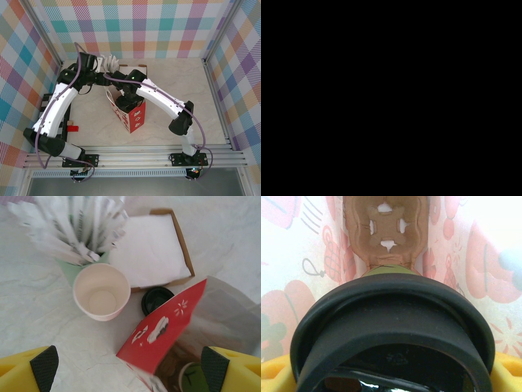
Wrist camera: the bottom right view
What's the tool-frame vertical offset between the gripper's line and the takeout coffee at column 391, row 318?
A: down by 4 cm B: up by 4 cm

B

